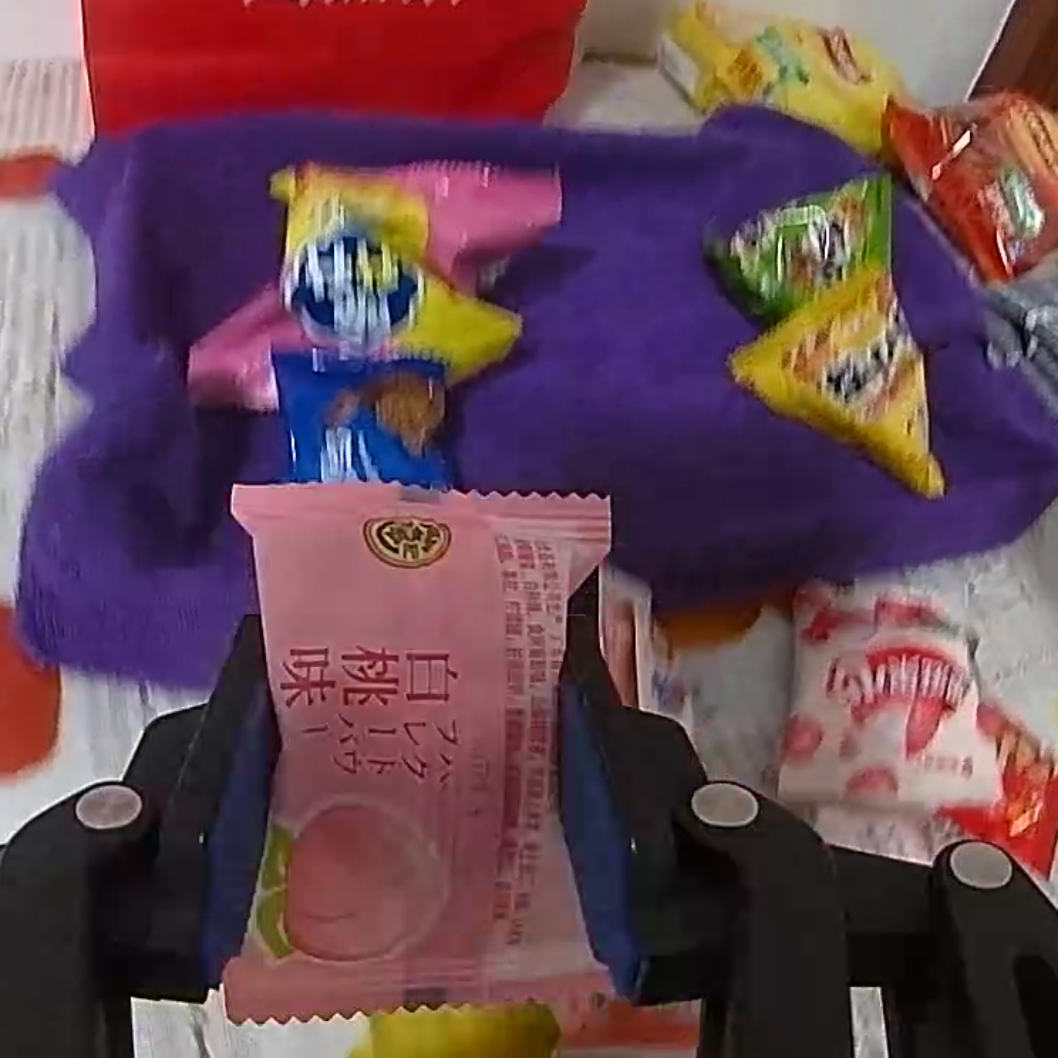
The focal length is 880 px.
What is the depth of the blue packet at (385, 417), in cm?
25.1
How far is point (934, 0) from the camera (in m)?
0.525
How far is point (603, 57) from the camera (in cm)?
49.4
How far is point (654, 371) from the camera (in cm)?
30.8
